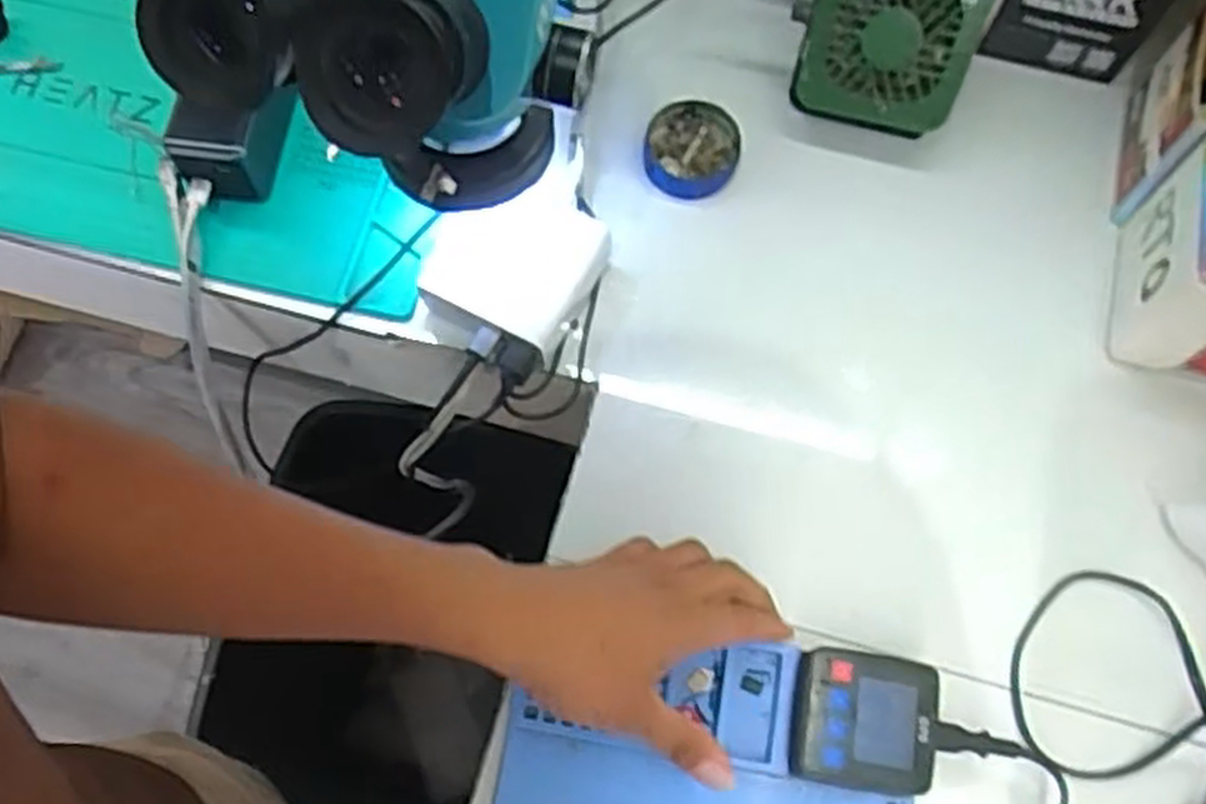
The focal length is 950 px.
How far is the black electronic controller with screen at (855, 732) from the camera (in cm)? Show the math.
Endpoints: (863, 652), (863, 792)
Actual size ≈ 7.5 cm
Size in the image = 792 - 652 = 140 px
Distance = focal length × actual size / size in the image = 950 × 7.5 / 140 = 50.9 cm
